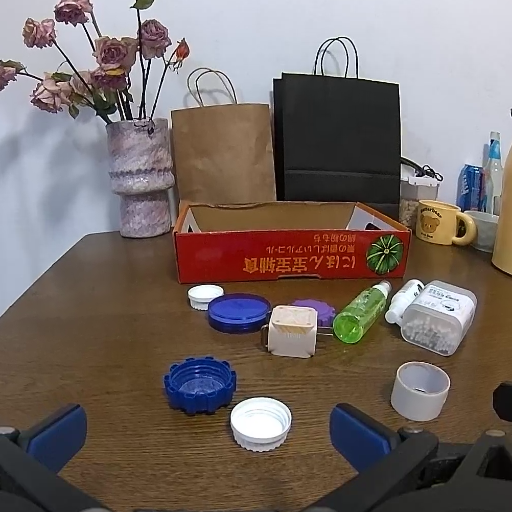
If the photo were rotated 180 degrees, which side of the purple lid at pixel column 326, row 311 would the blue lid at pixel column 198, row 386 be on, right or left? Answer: Right.
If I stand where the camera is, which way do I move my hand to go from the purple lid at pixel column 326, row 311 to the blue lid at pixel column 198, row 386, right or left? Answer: Left.
